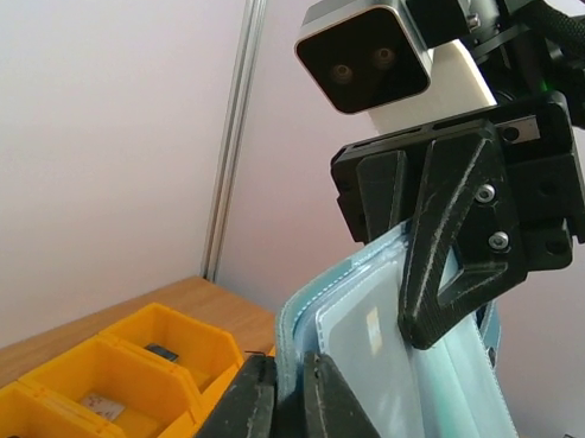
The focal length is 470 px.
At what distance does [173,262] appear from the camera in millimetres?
935

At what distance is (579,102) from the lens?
244 millimetres

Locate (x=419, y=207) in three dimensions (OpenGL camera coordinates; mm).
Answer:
(45, 4, -165)

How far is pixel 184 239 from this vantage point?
0.94 metres

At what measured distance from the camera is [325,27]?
16.8 cm

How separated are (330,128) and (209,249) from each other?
1.238 ft

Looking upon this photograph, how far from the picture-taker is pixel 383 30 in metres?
0.16

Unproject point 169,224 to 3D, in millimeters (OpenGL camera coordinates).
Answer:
(-237, -11, -887)

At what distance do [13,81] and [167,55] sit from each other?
0.26 metres

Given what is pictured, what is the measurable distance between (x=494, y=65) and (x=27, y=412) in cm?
53.6

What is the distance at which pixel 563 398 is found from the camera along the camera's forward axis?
0.73 m

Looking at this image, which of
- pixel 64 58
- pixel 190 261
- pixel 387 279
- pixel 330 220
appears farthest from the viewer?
pixel 190 261

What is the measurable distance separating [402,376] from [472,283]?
5.2 centimetres

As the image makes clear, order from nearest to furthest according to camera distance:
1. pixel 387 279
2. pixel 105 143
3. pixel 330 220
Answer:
1. pixel 387 279
2. pixel 105 143
3. pixel 330 220

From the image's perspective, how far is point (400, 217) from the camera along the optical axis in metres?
0.17

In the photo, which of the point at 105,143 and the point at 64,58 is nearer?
the point at 64,58

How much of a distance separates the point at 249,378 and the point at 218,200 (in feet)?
2.99

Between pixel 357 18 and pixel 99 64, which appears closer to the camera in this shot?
pixel 357 18

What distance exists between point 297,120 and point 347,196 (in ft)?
2.25

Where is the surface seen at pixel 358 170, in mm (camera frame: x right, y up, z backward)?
(28, 20, -195)

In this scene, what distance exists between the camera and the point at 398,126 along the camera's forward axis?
212 millimetres

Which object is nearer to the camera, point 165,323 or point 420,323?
point 420,323

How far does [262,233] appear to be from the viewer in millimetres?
955
